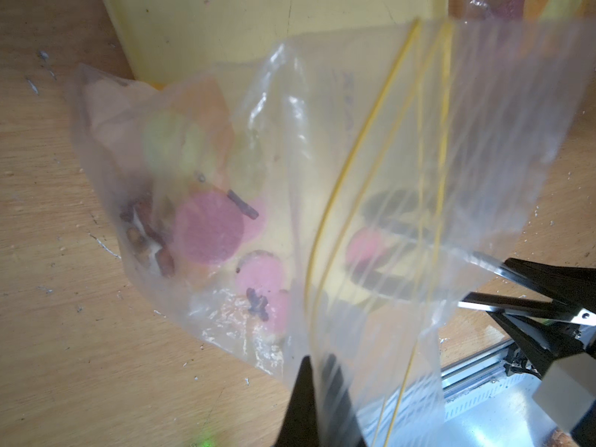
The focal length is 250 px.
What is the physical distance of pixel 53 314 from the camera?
19.0 cm

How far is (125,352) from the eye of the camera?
217 millimetres

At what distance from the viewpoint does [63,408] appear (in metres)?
0.216

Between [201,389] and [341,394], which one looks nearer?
[341,394]

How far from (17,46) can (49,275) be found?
0.127 meters

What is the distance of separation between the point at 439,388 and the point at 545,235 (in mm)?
283

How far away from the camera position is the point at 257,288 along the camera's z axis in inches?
8.59

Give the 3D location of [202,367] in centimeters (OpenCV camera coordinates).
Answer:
(-9.0, 13.0, 24.6)

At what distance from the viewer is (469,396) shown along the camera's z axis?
1.450 feet

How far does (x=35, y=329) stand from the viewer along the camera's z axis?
0.190 meters

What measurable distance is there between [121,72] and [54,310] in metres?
0.160

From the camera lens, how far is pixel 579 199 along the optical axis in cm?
35.4

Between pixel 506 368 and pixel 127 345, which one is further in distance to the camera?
pixel 506 368

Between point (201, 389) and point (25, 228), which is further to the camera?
point (201, 389)

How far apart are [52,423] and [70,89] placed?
244mm

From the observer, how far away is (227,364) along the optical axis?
9.98 inches

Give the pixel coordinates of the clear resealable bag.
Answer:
[413,155]

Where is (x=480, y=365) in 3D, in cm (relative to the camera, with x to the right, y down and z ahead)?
(32.9, 23.9, 42.5)
